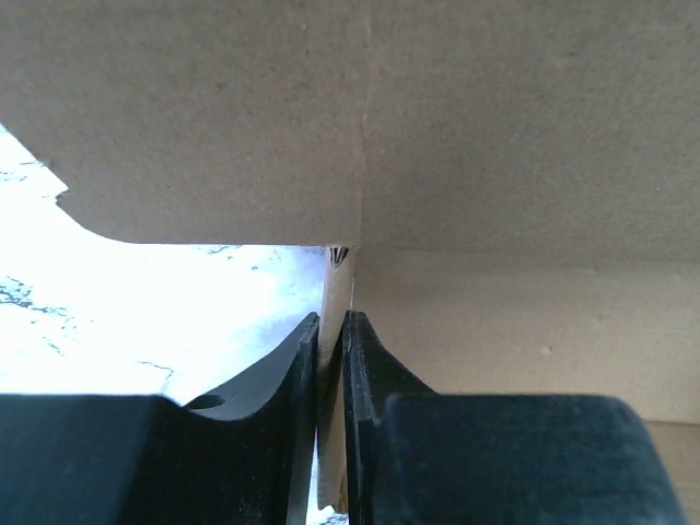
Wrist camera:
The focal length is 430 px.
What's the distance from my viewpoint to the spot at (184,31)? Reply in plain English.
55 mm from the camera.
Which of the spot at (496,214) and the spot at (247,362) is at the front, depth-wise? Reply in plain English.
The spot at (496,214) is nearer.
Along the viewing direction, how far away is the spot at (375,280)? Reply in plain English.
Maybe 183 mm.
